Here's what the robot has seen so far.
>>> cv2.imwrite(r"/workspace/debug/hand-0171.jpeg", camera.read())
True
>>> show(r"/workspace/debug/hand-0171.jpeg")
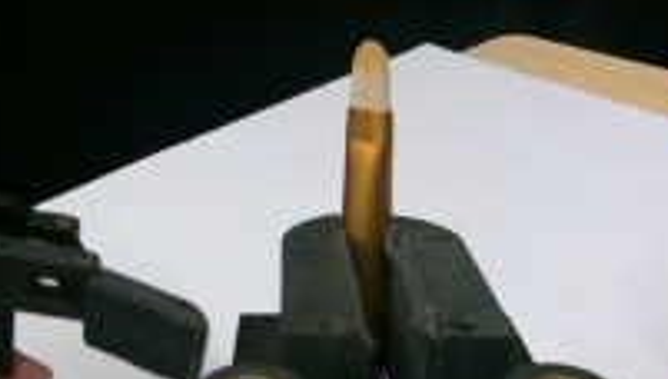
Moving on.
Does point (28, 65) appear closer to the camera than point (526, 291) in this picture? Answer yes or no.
No
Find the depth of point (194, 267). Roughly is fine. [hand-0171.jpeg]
42 cm
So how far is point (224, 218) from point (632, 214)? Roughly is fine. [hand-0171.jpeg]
24 cm
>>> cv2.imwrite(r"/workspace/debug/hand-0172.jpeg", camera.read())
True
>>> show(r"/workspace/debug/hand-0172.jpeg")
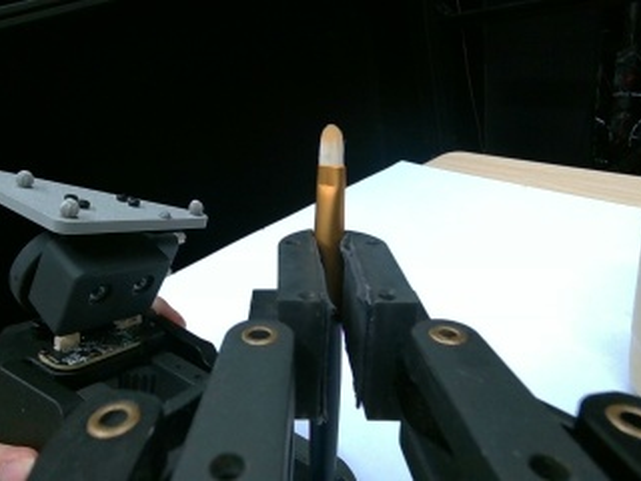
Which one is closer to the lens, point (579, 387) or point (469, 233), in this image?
Point (579, 387)
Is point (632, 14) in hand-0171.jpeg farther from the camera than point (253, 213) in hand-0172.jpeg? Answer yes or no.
Yes
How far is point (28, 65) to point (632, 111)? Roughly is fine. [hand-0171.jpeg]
94 cm
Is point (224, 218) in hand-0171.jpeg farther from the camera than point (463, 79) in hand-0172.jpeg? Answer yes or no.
No
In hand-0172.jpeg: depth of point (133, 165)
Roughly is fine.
108 cm
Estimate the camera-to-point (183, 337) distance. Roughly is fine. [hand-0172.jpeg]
18 cm
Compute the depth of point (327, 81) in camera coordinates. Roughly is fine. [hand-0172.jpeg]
145 cm
